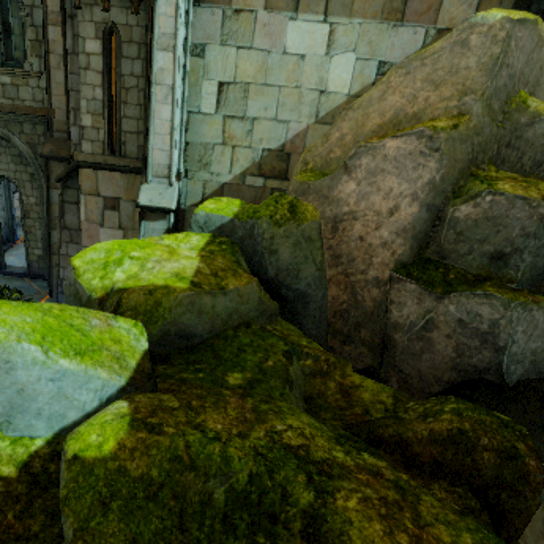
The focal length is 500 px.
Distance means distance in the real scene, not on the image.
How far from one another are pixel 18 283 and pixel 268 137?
8794 millimetres

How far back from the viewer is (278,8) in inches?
432

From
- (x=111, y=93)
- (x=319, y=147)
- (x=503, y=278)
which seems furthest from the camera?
(x=111, y=93)

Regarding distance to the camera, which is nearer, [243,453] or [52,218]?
[243,453]

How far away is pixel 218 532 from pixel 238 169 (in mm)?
9577

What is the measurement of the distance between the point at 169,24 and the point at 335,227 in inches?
196

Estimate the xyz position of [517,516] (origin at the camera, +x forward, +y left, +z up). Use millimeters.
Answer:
(4607, -2220, -2235)

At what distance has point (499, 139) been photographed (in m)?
9.10

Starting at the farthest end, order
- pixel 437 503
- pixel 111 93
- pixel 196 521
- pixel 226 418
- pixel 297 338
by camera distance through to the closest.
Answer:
pixel 111 93
pixel 297 338
pixel 226 418
pixel 437 503
pixel 196 521

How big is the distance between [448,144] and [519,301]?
8.67ft

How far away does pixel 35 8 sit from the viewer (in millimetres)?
12706

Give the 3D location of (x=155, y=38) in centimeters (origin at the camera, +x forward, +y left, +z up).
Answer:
(1031, 229, 433)

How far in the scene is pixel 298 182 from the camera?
31.6 feet

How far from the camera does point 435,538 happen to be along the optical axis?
3.25 meters

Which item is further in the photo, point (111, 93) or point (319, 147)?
point (111, 93)

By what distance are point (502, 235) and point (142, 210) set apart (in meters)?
6.84

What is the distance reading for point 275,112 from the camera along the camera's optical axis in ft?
38.0

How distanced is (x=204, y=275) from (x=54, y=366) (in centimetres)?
278

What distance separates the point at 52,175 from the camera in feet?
44.0

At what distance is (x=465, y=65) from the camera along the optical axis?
9103mm

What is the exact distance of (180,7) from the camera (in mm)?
10197

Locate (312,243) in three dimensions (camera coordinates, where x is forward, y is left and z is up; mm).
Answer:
(8111, -582, 379)

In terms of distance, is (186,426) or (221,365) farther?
(221,365)
